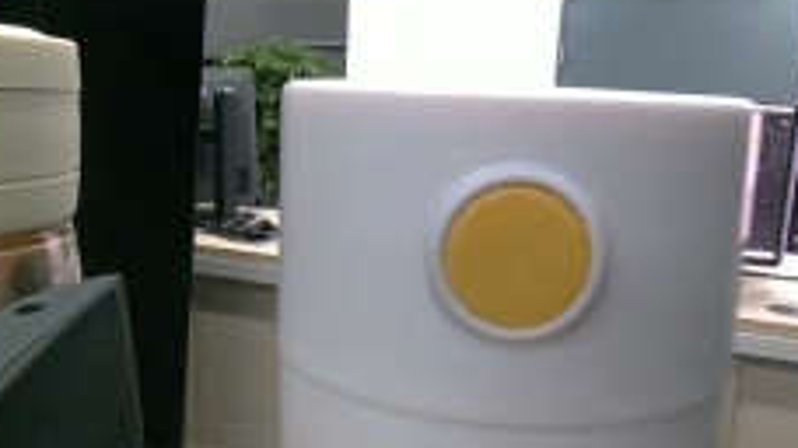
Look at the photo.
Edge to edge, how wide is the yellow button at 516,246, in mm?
16
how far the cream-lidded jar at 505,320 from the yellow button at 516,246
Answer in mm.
8
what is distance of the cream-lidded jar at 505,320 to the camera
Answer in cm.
8.4
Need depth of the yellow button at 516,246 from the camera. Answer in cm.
8.2
